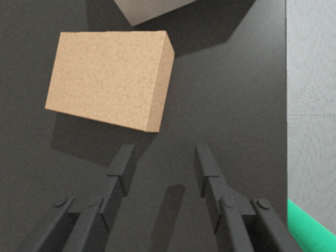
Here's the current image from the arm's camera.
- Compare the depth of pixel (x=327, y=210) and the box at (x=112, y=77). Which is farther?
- I'd go with pixel (x=327, y=210).
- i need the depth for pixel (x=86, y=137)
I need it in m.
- That's 0.171 m.
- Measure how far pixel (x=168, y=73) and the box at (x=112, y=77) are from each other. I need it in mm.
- ~54 mm
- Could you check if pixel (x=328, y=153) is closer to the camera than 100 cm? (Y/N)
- Y
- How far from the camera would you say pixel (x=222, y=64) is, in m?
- It's 0.130 m away.
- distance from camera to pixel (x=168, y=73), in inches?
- Its depth is about 5.4 in.
